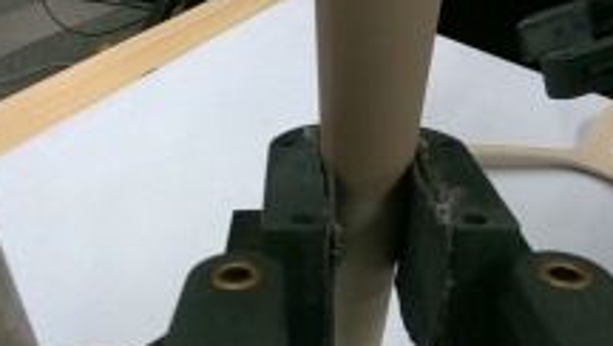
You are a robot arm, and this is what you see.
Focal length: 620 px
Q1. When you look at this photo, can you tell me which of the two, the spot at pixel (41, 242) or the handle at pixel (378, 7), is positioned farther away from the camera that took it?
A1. the spot at pixel (41, 242)

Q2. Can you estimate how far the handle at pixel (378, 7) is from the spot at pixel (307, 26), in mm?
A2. 572 mm

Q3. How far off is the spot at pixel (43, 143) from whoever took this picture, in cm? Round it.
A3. 47 cm

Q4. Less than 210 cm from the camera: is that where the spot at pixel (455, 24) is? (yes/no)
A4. yes

